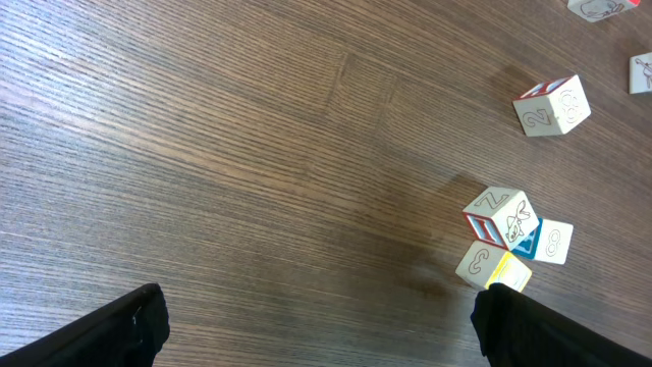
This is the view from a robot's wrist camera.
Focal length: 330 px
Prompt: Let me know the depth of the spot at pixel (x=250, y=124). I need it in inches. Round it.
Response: 7in.

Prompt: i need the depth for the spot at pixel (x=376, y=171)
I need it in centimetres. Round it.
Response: 21cm.

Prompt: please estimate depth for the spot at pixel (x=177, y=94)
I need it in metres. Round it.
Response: 0.18m.

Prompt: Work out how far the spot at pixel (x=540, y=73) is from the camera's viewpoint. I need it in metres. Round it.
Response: 0.25m.

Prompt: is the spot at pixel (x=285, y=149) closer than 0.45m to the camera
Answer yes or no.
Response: Yes.

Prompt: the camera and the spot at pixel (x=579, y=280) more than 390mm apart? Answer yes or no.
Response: No.

